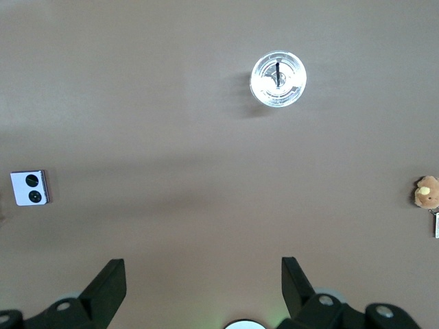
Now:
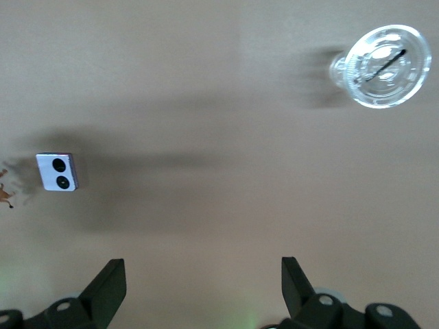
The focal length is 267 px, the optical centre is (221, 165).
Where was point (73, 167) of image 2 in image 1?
[45, 182]
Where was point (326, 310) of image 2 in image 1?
on the gripper
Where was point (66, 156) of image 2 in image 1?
[39, 172]
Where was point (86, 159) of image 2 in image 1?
[58, 174]
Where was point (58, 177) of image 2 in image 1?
[31, 192]
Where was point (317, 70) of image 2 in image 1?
[243, 89]
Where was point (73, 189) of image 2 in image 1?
[44, 202]
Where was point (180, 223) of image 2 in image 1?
[144, 227]
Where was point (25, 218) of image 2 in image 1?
out of view
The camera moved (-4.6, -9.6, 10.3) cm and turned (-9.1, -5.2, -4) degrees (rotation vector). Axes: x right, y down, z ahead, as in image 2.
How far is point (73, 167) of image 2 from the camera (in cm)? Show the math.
Match in image 1: (45, 182)
Lens distortion: small
Corrected for the turn = (45, 182) rotated by (9.1, 5.2, 4) degrees = (78, 129)
Disparity in y = 129 - 167 = -38 px
Pixels from centre = 129 - 165 = -36 px
Depth = (focal length * move down - pixels from centre * move ahead) / disparity = (267 * (-9.6) - (-36) * 10.3) / (-38) = (-2563.2 - (-370.8)) / (-38) = -2192.4 / (-38) = 57.7 cm
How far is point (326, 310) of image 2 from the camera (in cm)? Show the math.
Match in image 1: it moves with the camera, so can't triangulate
Depth: about 9.7 cm
